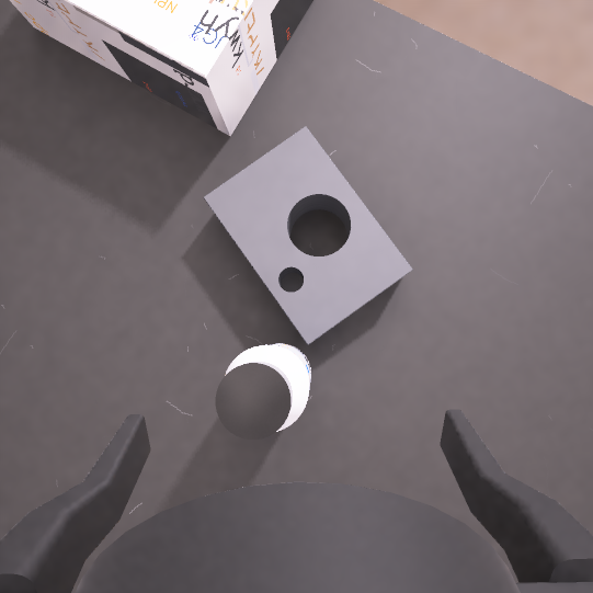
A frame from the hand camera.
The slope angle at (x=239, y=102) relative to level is 90°.
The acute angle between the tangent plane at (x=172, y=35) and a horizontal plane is 0°.
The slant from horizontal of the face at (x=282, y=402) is 0°.
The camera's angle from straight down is 7°.
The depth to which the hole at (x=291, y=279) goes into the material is 1 inch.
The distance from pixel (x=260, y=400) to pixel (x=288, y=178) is 6 inches.
